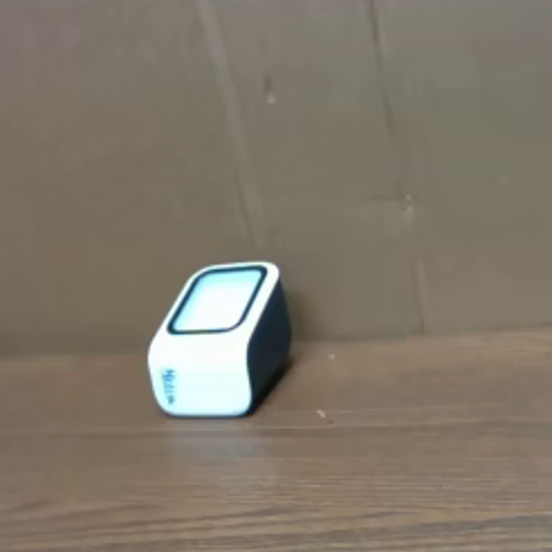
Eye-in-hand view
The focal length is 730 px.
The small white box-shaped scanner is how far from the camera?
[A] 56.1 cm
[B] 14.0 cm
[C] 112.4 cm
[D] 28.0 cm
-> A
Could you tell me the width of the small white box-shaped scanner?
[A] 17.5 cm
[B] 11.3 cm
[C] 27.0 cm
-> B
